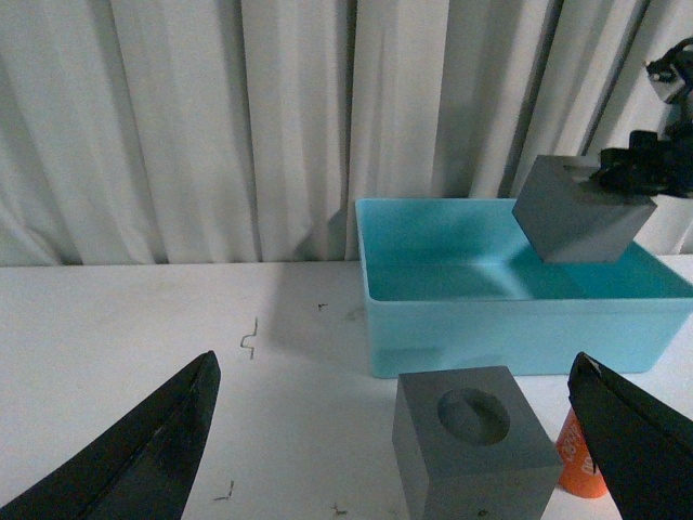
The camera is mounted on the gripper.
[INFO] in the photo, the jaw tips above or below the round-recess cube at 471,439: above
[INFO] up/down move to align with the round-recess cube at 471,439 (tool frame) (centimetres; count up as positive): -18.6
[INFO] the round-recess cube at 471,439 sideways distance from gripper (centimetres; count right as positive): 7.9
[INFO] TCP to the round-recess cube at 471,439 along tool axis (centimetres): 12.3
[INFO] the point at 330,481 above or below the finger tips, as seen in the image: below
